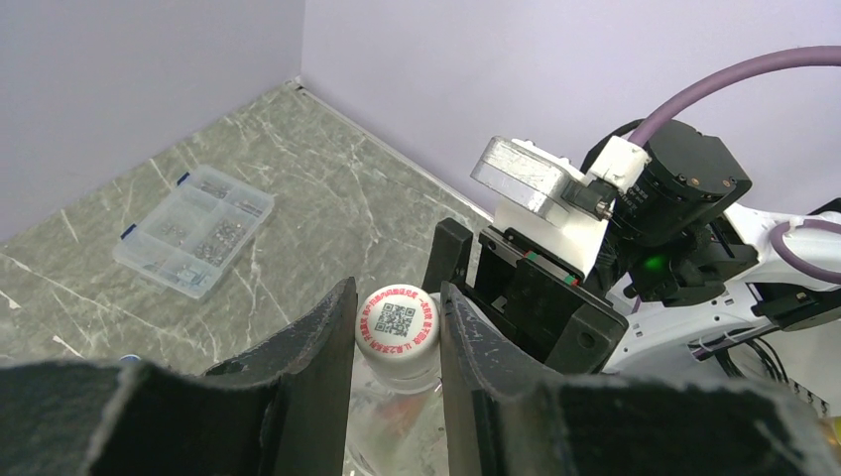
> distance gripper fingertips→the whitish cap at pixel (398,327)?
About 0.019 m.
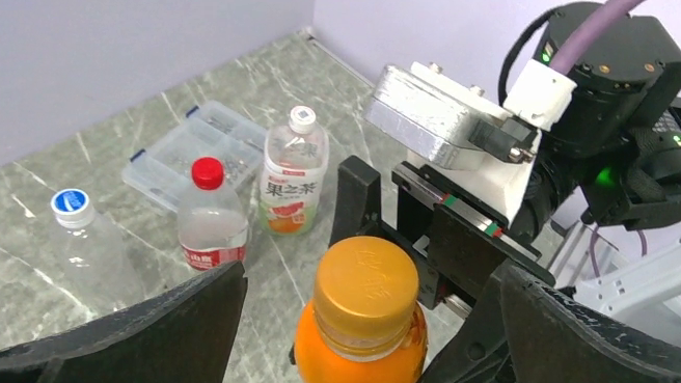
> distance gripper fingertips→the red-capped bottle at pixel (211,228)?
About 0.421 m.
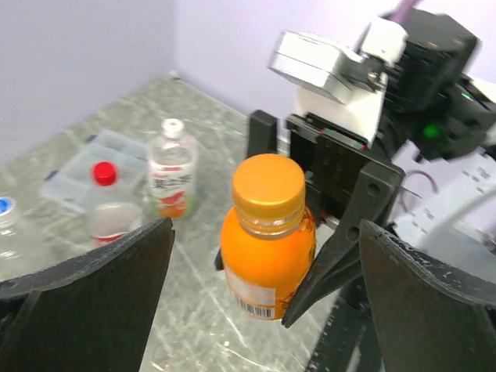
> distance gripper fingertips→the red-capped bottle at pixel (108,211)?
About 0.433 m.
